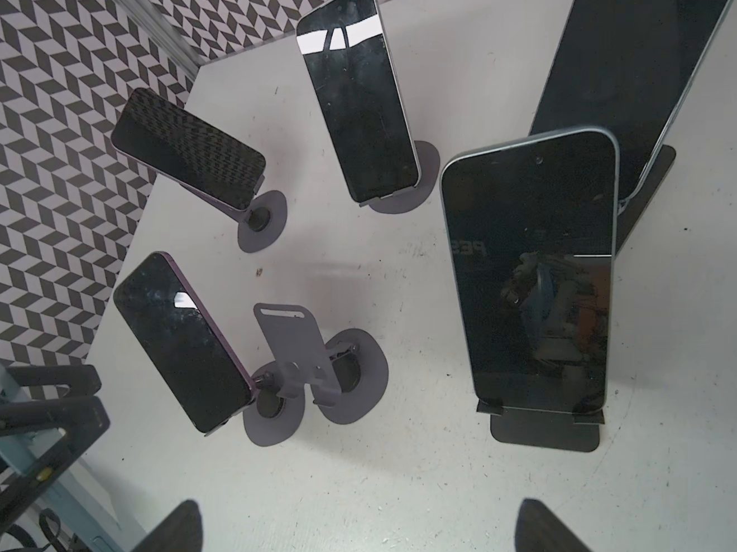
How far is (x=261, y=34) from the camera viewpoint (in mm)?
634

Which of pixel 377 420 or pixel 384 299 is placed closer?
pixel 377 420

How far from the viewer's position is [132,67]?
674 millimetres

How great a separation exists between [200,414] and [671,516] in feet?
1.132

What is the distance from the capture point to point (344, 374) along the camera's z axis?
0.334m

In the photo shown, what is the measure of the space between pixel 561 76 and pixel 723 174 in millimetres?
147

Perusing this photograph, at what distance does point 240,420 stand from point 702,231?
0.415 metres

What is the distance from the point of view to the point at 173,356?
1.046 ft

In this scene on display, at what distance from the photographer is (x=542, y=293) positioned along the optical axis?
19.3cm

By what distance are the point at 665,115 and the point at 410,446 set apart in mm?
255

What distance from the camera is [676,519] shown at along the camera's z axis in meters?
0.228

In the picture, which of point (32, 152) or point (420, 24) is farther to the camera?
point (32, 152)

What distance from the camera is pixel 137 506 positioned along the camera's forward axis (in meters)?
0.394

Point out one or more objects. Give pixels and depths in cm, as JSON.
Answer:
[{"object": "blue-edged phone", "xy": [536, 272], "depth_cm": 18.9}, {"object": "black stand", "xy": [543, 431], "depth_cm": 26.8}]

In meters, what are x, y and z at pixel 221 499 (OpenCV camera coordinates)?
(-0.150, 0.213, 0.353)

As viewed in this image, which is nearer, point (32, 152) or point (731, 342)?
point (731, 342)

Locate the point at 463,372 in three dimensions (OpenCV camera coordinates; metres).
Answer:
(0.075, 0.074, 0.308)

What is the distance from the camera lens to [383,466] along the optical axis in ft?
0.997
